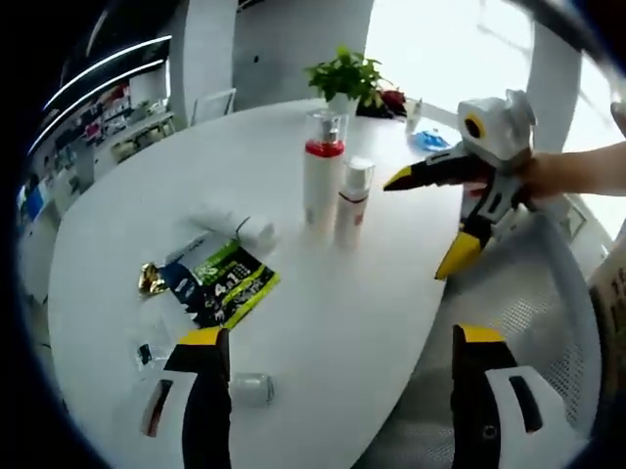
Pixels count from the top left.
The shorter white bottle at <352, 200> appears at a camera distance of 0.223 m.
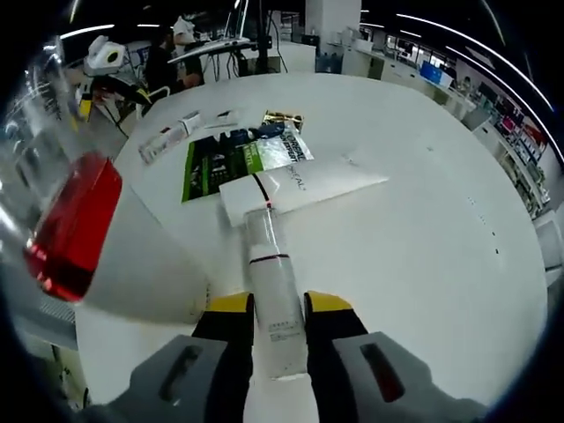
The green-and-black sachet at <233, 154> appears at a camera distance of 0.219 m.
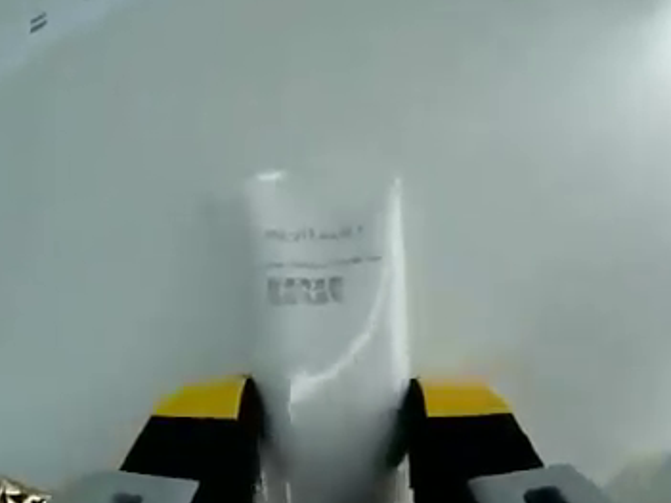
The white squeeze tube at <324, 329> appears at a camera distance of 0.099 m.
